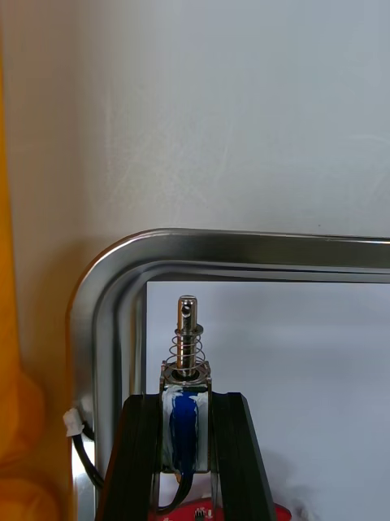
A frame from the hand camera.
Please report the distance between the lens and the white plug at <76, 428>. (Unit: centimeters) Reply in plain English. The camera sees the white plug at <76, 428> at a depth of 13.5 centimeters.
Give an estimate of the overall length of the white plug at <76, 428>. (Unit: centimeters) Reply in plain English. The real-world length of the white plug at <76, 428> comes to approximately 1.1 centimeters.
